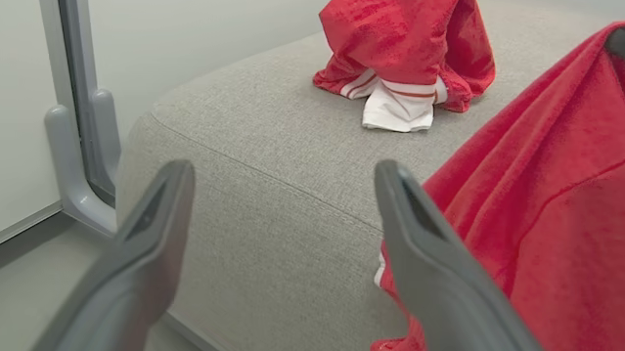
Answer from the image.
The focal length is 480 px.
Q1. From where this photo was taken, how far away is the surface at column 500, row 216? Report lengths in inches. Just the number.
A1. 8

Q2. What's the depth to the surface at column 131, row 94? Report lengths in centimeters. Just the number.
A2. 82

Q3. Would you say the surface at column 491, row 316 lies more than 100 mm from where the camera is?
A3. no

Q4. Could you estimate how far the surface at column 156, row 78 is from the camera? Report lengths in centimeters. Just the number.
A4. 86

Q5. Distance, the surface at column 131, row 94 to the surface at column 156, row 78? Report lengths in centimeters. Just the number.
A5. 6

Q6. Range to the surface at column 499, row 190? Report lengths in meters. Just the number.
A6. 0.19

